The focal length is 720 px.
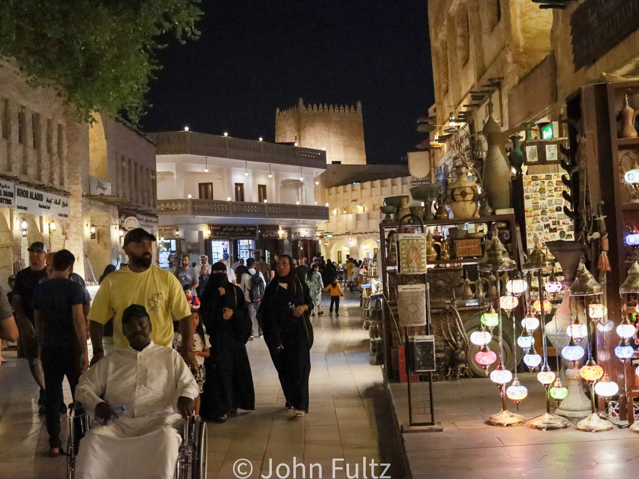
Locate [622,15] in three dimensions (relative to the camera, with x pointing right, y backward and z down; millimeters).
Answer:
(3701, -8844, -2742)

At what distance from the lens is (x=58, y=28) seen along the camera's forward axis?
33.4ft

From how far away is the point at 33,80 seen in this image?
12285 millimetres

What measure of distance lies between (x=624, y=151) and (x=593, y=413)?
243 centimetres

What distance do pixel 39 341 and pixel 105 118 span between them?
58.7ft

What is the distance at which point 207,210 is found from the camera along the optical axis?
3582 centimetres

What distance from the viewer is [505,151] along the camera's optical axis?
982 cm

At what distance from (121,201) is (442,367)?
56.8 ft

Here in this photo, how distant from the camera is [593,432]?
19.3 ft

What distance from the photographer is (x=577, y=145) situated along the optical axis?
684 centimetres

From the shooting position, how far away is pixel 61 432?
22.9ft

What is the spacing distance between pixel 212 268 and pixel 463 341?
10.4 ft

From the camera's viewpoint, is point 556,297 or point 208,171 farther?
point 208,171

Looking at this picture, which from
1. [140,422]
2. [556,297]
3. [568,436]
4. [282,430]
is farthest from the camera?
[556,297]

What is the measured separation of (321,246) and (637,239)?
4829cm

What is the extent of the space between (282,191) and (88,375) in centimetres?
3946

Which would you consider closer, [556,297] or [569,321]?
[569,321]

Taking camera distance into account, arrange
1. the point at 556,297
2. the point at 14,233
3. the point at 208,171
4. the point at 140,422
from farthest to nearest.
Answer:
1. the point at 208,171
2. the point at 14,233
3. the point at 556,297
4. the point at 140,422

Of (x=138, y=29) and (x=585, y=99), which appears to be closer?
(x=585, y=99)

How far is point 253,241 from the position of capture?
39558 mm

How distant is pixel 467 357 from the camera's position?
8675 millimetres

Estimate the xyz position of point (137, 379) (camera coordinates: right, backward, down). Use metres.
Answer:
(-1.12, -4.40, 0.86)

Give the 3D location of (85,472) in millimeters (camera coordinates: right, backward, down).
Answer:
(-1276, -3913, 1268)
